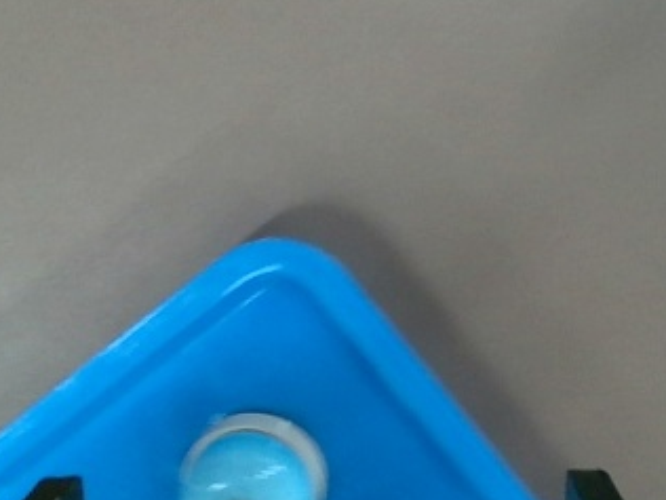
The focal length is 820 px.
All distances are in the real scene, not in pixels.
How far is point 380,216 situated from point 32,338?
170 millimetres

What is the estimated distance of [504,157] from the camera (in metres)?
0.33

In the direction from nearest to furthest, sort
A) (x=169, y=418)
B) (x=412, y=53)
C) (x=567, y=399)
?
(x=412, y=53), (x=567, y=399), (x=169, y=418)

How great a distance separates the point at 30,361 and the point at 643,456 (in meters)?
0.28

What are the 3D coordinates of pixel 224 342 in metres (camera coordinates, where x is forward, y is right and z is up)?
(0.367, -0.047, -0.040)

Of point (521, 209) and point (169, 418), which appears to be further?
point (169, 418)

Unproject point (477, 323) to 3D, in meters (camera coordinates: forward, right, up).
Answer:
(0.353, 0.063, -0.032)

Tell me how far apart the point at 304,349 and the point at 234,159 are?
0.09m

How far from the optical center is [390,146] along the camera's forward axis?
1.110 ft

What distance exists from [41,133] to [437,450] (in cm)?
22.2

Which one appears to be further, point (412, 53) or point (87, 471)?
point (87, 471)

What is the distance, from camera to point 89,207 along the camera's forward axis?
363 millimetres

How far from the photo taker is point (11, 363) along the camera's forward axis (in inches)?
15.25

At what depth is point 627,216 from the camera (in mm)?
333

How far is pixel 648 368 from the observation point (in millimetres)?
348

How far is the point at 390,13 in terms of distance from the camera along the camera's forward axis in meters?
0.33

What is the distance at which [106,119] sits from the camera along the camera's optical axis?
0.35m

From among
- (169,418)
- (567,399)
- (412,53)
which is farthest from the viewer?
(169,418)

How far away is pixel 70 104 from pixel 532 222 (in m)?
0.20

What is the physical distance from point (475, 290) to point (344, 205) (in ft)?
0.22

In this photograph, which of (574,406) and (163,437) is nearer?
(574,406)

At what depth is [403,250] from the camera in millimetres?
349

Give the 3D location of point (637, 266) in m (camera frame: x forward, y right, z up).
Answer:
(0.337, 0.128, -0.007)
